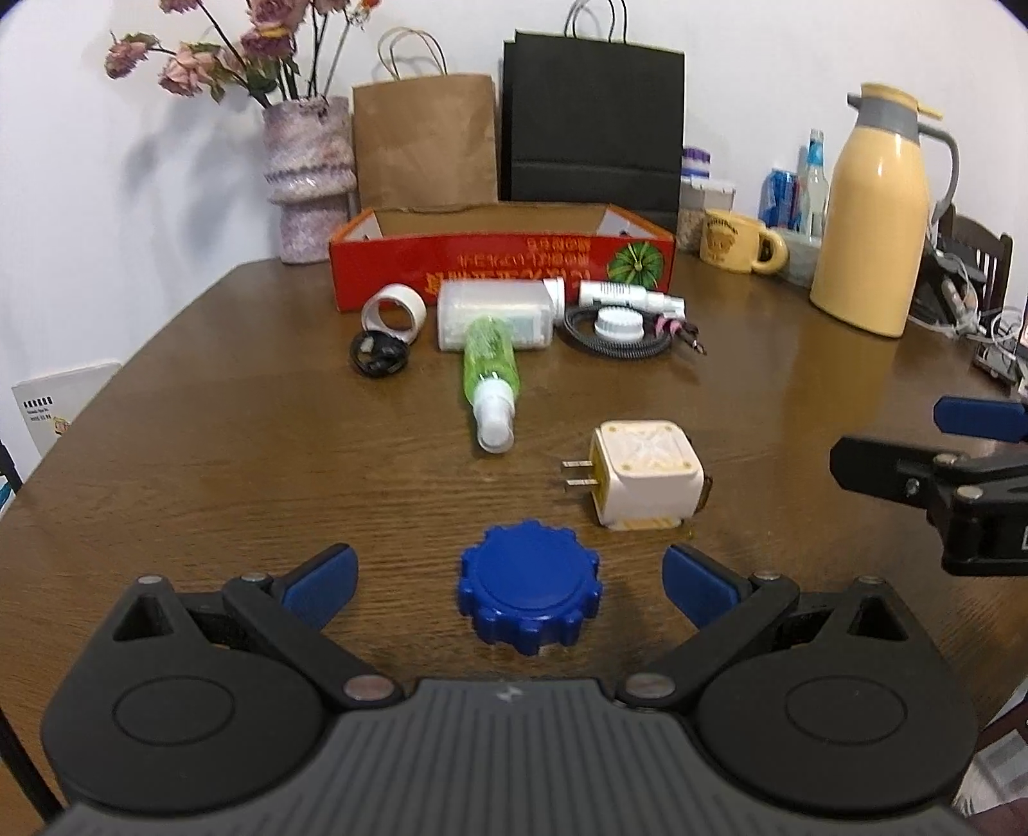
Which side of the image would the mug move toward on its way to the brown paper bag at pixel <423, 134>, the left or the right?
left
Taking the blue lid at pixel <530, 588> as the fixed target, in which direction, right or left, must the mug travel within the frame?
left
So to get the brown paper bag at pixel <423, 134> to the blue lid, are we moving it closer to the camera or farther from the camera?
closer
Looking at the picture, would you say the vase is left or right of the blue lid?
left
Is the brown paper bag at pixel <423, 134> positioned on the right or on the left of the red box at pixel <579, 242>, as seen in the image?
left
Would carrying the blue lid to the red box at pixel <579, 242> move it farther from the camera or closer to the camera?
farther
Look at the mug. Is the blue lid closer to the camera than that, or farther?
closer
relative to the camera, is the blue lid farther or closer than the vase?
closer
